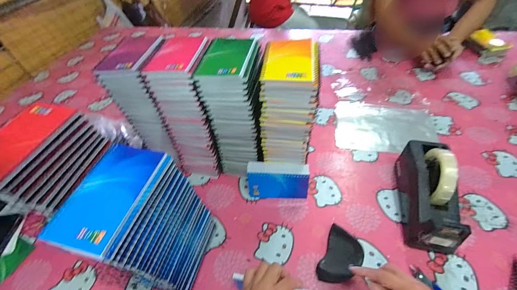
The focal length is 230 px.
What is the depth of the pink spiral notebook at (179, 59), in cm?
43.6
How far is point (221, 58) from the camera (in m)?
0.408
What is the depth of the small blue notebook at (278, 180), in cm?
50.9
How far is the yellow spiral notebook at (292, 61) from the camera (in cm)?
39.1
